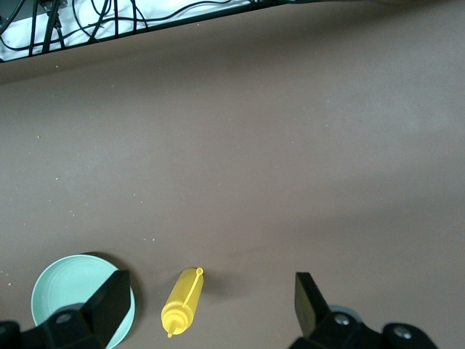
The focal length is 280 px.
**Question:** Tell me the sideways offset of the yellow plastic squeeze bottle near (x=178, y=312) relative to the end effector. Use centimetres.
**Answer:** Left: 6.8 cm

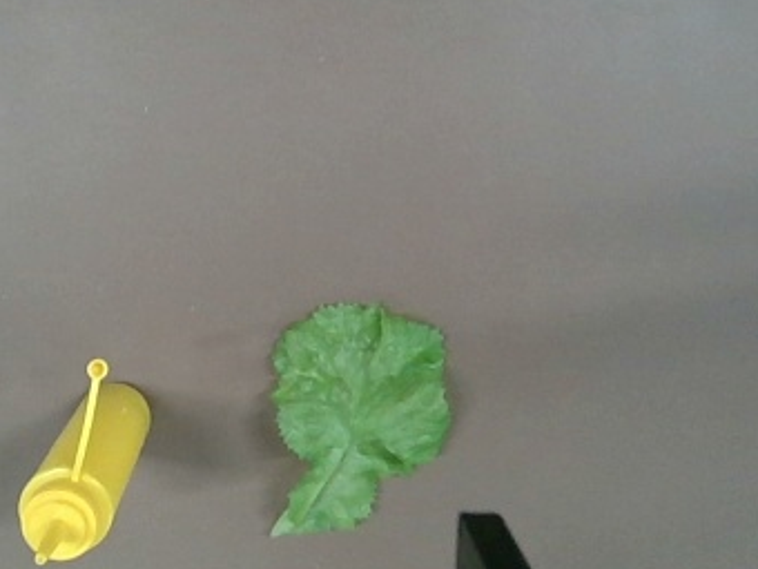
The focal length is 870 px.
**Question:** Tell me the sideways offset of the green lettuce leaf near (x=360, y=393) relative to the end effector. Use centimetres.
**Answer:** Right: 7.3 cm

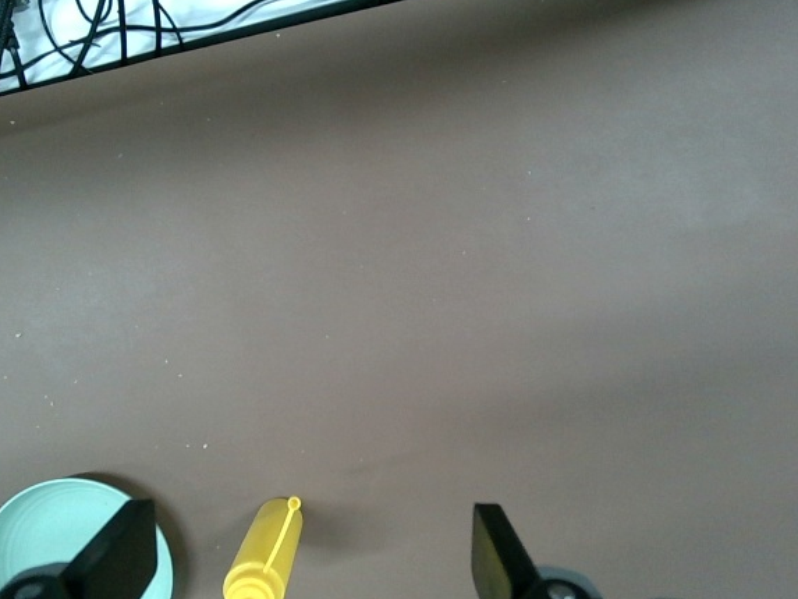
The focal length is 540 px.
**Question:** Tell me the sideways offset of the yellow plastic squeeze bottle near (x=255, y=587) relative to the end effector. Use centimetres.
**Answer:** Left: 6.3 cm

